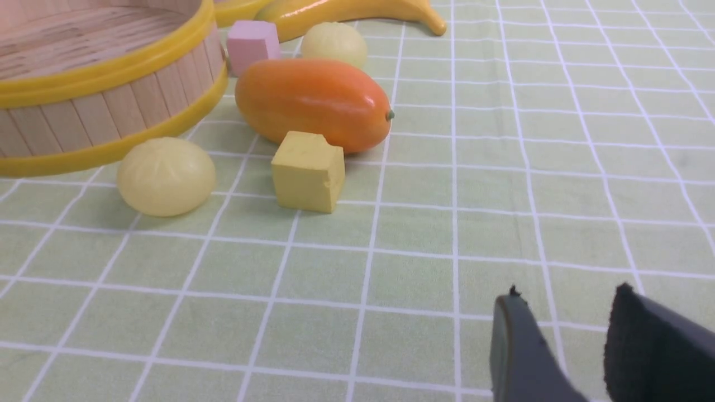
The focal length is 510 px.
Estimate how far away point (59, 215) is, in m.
0.318
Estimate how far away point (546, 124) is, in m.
0.376
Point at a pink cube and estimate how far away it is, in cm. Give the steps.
Pixel: (252, 41)
Edge pixels: (227, 51), (277, 38)
Size in the image = √((277 - 227)² + (51 - 38)²) = 52 px
Physical size ≈ 4.3 cm
Distance from the camera = focal length · physical size / size in the image = 510 · 4.3 / 52 = 42.2 cm
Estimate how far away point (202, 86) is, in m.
0.384
